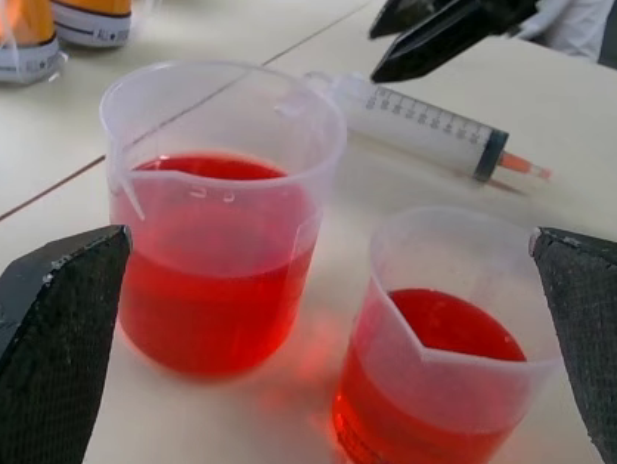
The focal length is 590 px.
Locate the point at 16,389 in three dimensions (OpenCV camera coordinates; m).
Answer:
(-0.031, 0.017, 0.060)

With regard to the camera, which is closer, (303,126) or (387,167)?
(303,126)

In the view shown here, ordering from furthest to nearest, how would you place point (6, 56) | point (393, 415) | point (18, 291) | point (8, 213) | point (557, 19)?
point (557, 19)
point (6, 56)
point (8, 213)
point (393, 415)
point (18, 291)

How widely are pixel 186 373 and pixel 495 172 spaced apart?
0.912 feet

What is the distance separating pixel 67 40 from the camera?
1.386 ft

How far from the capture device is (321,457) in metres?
0.224

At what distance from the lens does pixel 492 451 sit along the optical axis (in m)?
0.209

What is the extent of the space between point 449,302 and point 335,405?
6.0 cm

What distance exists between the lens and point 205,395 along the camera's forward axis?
0.234 m

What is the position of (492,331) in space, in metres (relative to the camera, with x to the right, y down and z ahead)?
(0.067, 0.037, 0.220)

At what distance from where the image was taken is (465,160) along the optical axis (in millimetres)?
397

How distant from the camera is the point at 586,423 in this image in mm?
89

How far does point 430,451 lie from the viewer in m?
0.198

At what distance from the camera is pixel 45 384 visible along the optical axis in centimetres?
6.6

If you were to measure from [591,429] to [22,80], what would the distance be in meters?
0.394

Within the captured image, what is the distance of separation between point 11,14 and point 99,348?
36.0 centimetres

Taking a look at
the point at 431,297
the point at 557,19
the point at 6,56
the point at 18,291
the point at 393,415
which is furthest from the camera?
the point at 557,19

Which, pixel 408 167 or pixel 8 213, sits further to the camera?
pixel 408 167

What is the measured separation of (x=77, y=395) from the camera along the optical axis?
0.075 metres

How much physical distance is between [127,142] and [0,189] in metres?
0.119

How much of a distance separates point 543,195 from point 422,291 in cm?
21.6

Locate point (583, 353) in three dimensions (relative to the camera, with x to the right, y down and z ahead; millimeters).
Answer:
(39, 17, 86)

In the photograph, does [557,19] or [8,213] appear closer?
[8,213]
